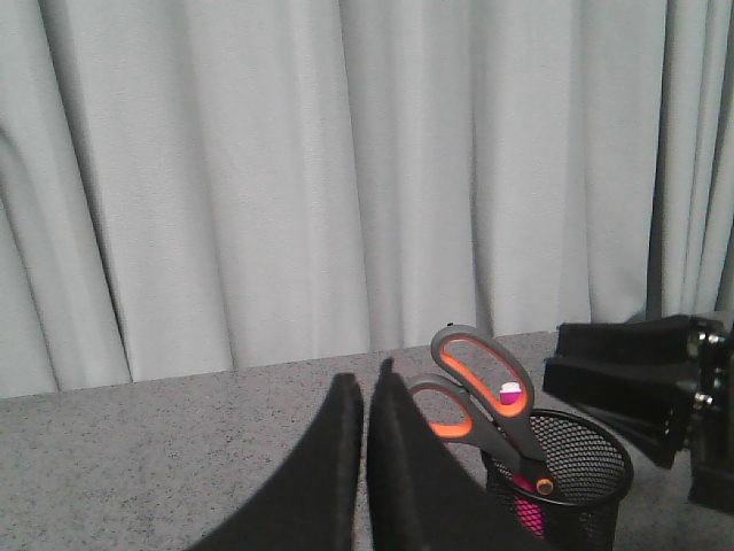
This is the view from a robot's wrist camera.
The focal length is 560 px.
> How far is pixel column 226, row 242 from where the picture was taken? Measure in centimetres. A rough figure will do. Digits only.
61
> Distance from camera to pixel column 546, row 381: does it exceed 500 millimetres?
no
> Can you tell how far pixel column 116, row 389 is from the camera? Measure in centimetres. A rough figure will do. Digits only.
59
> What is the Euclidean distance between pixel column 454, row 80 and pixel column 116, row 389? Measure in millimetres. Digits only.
476
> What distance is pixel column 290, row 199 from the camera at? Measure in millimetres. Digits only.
597
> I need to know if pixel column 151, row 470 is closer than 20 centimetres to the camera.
no
